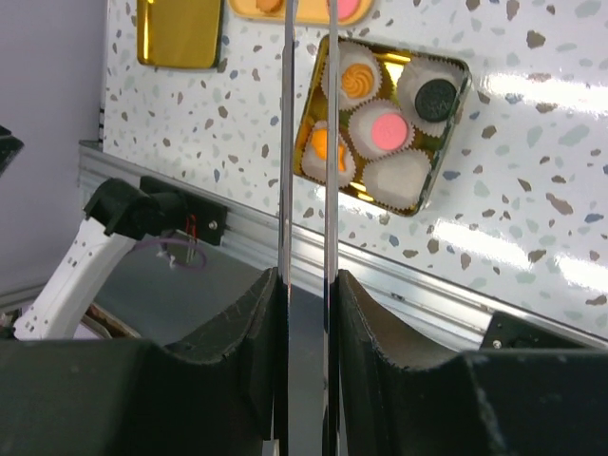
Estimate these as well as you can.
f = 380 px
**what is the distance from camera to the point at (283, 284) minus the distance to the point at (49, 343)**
roughly 0.096 m

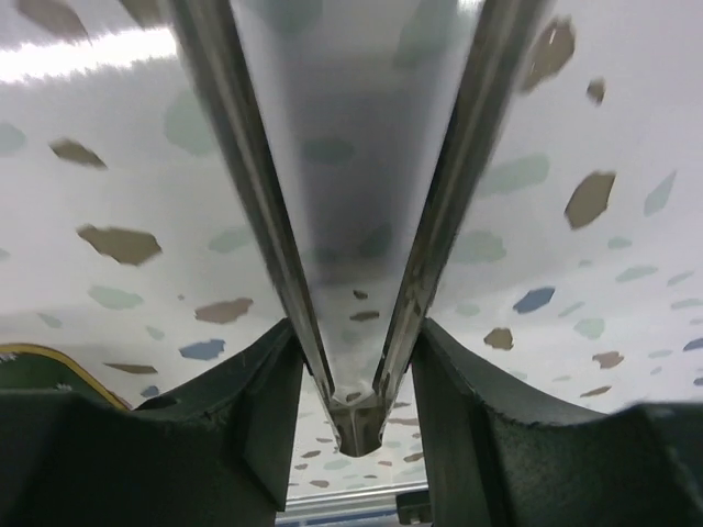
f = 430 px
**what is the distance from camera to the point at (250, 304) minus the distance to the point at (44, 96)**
roughly 0.056 m

